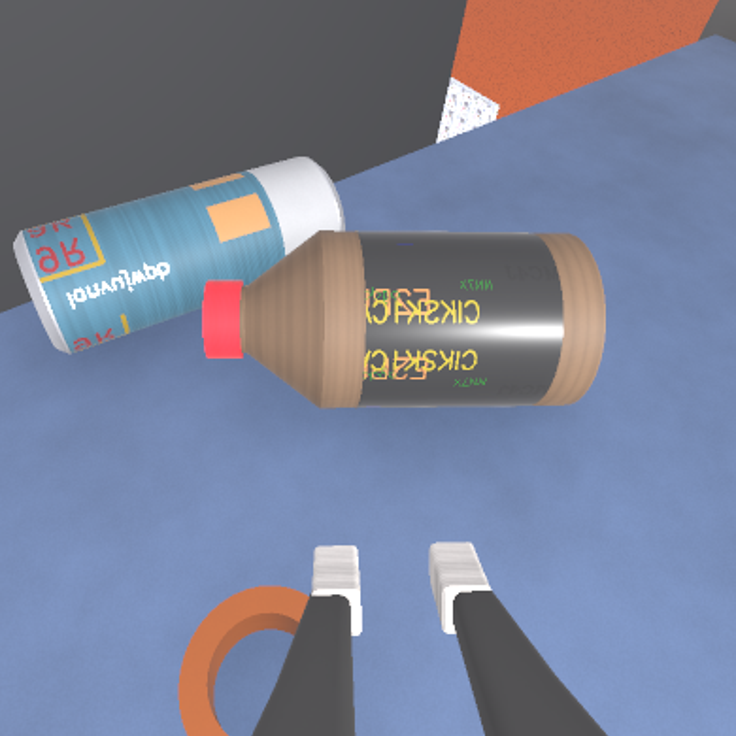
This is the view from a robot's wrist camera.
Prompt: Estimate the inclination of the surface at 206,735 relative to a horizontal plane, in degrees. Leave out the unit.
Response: 0

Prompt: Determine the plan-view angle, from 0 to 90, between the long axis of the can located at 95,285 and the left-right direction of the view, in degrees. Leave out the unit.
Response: 32

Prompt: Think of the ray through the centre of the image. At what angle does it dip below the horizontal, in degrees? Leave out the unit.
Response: 53

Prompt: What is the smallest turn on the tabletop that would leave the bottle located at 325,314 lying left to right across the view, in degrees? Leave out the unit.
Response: 5

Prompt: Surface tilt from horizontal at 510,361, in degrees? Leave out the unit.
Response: 67

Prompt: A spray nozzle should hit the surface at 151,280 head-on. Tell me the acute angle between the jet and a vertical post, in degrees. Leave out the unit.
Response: 64

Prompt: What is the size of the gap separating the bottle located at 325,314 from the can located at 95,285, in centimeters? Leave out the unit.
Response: 1

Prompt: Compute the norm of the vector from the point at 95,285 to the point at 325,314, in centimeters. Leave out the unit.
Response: 9

